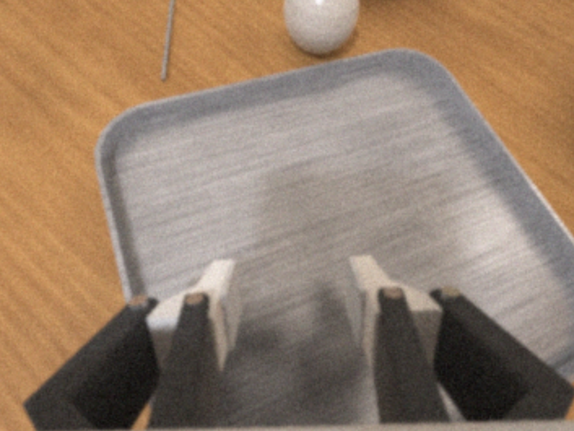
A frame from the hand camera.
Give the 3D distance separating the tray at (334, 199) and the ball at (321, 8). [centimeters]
9.2 centimeters.
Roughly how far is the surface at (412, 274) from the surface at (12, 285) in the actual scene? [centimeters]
16.0 centimeters.
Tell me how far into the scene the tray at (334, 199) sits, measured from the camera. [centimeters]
14.3 centimeters.
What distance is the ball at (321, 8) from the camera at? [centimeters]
14.9 centimeters.
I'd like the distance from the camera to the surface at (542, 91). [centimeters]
19.1 centimeters.
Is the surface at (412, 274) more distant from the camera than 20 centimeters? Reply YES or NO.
NO.
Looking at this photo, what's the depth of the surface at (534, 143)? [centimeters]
17.4 centimeters.
